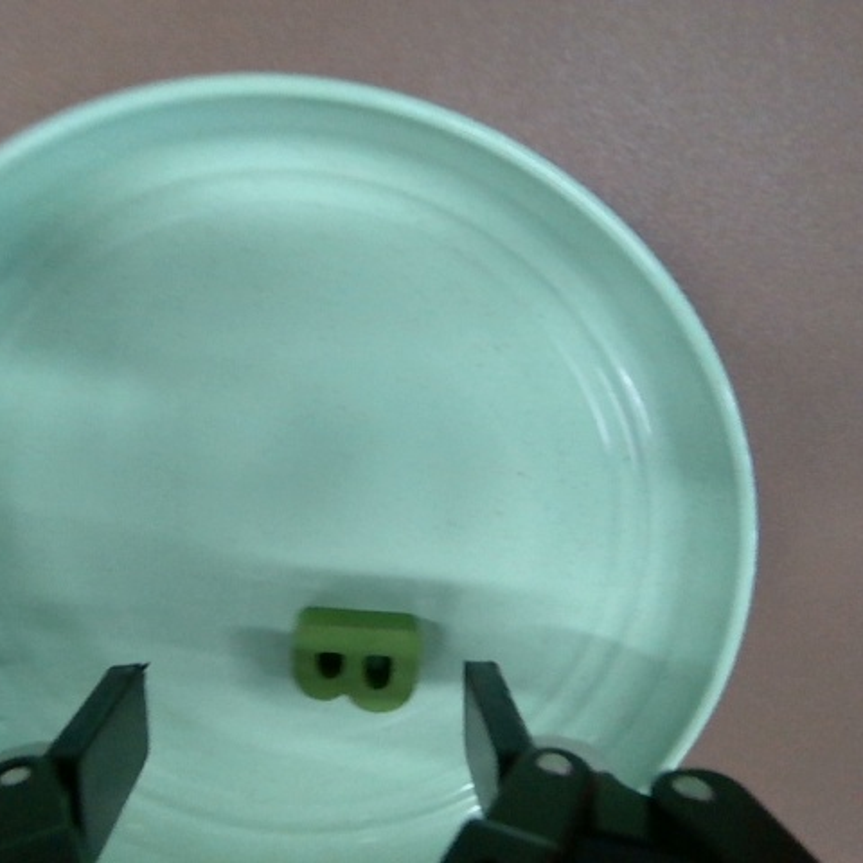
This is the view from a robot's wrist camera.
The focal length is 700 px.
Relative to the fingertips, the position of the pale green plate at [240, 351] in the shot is higher.
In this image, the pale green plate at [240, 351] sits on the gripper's left.
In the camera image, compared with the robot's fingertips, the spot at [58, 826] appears lower.
